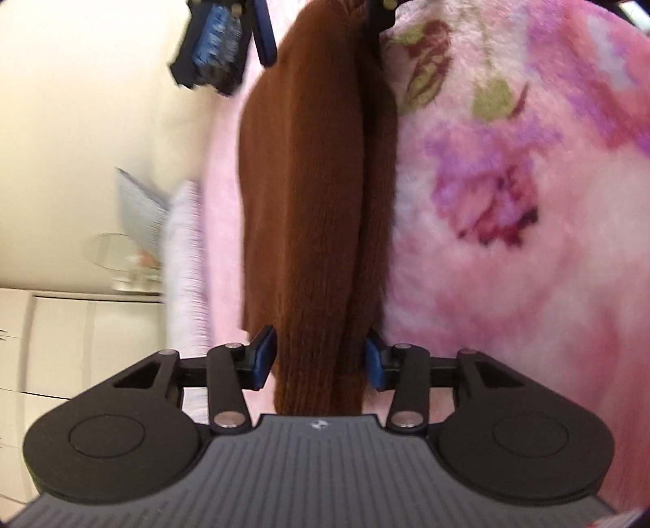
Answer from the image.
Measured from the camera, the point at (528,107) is 0.067 m away.
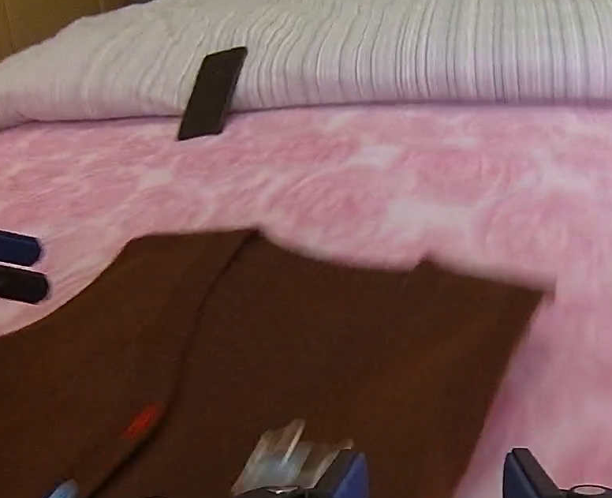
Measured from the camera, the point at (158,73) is 0.886 m away.
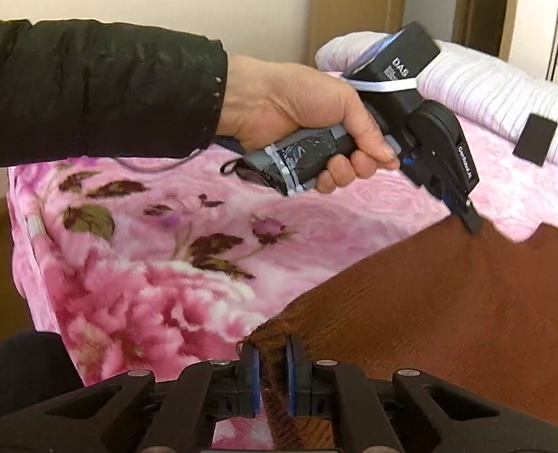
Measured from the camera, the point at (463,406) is 0.072 m away.
